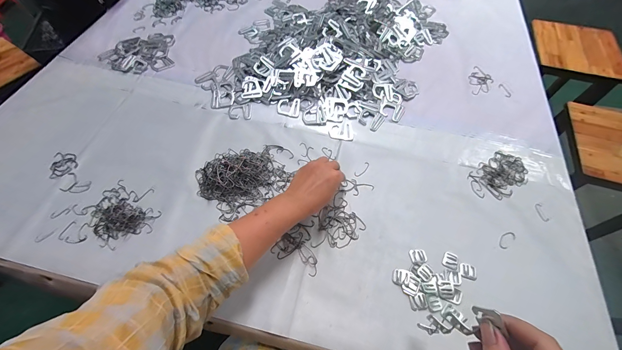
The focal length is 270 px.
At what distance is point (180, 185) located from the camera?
19.88 inches

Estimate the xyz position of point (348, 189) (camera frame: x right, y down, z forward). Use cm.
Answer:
(7.2, 2.7, 51.3)

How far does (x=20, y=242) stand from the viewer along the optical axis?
0.451 m

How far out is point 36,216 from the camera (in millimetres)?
461

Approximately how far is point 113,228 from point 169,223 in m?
0.091

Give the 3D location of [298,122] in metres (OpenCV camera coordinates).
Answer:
(-0.029, -0.116, 0.594)

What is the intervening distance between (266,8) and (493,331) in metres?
0.914

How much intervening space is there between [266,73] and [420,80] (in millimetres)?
374

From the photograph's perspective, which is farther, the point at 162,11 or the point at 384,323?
the point at 162,11

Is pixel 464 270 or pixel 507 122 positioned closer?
pixel 464 270

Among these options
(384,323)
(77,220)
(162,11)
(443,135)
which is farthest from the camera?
(162,11)

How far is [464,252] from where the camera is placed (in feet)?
1.500

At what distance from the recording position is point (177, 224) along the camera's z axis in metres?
0.470

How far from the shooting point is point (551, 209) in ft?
1.623

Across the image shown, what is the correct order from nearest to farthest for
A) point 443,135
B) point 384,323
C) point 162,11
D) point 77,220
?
1. point 384,323
2. point 77,220
3. point 443,135
4. point 162,11

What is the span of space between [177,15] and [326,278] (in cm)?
83.4

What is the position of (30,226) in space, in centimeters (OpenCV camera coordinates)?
(-47.4, 8.8, 45.6)

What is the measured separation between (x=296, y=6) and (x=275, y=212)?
0.708 m

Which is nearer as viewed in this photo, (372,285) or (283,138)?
(372,285)

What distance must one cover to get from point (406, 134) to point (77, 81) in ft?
2.508

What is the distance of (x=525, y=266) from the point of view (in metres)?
0.448

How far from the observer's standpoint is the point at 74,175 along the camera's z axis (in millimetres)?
514

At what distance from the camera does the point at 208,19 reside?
77.8 centimetres
